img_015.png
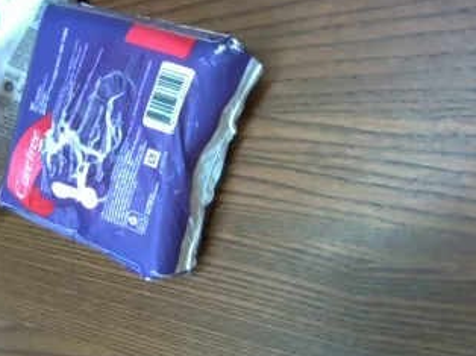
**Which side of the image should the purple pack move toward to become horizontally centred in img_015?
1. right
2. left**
1.

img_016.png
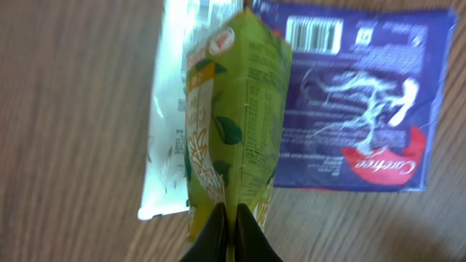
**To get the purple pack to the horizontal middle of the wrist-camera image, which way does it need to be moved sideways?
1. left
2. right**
1.

